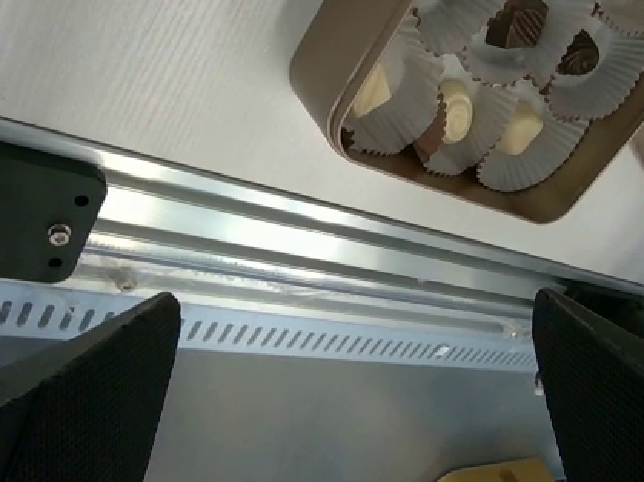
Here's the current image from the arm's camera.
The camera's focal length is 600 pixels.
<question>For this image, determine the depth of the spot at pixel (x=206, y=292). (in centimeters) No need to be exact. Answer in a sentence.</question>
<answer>The camera sees the spot at pixel (x=206, y=292) at a depth of 38 cm.</answer>
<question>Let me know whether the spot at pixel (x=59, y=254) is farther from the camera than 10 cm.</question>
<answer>yes</answer>
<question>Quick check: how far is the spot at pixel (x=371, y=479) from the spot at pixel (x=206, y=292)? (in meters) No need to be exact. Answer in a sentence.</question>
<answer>The segment joining the spot at pixel (x=371, y=479) and the spot at pixel (x=206, y=292) has a length of 0.37 m.</answer>
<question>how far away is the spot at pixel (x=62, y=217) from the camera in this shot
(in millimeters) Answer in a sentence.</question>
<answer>From the viewpoint of this photo, the spot at pixel (x=62, y=217) is 300 mm away.</answer>
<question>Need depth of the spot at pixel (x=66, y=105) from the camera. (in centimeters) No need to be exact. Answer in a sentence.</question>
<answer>Looking through the camera, the spot at pixel (x=66, y=105) is about 27 cm away.</answer>
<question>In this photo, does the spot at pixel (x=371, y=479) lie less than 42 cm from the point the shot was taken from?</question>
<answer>no</answer>
